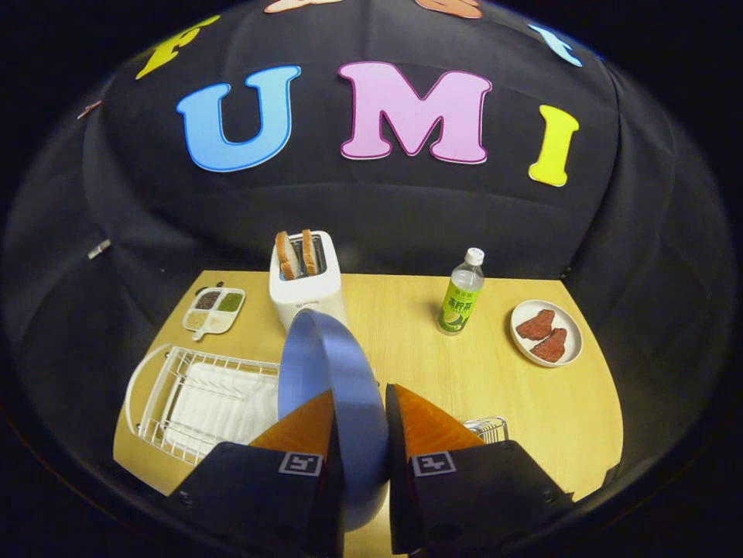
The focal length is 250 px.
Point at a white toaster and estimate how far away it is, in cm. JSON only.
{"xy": [305, 283], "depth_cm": 38.8}
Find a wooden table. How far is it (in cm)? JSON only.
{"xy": [427, 372], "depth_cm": 43.1}
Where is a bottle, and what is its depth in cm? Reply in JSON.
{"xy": [462, 294], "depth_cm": 41.6}
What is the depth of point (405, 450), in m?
0.075
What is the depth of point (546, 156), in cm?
47.6
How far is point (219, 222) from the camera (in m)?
0.585
